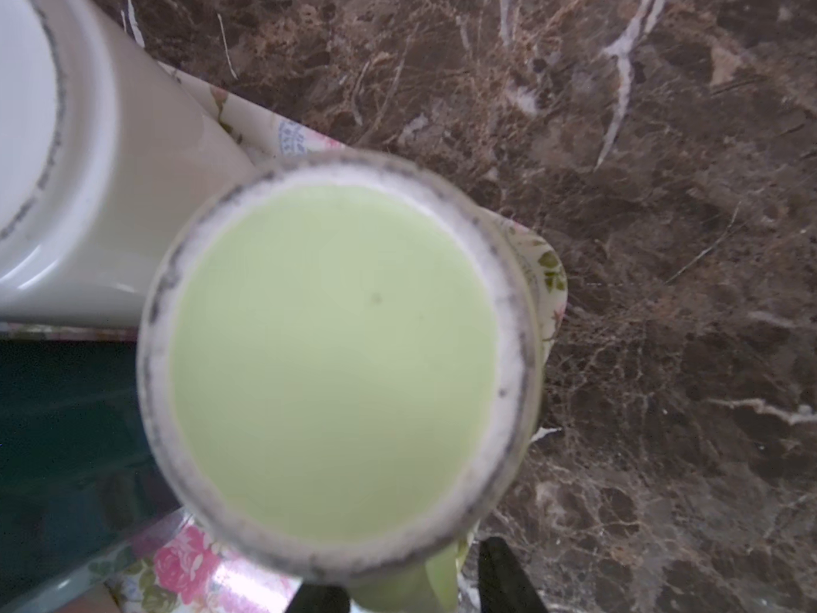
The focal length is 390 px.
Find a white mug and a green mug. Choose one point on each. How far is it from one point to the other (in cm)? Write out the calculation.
White mug: pixel (37, 157), depth ≈ 8.2 cm
Green mug: pixel (342, 358), depth ≈ 5.6 cm
Gap across the image ≈ 7.8 cm
Depth gap = 8.2 - 5.6 = 2.6 cm
Straight-line distance = sqrt(gap across the image^2 + depth gap^2) = sqrt(7.8^2 + 2.6^2) = 8.2 cm
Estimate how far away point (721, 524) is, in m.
0.15
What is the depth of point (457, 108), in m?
0.16
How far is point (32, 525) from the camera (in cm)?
9.1
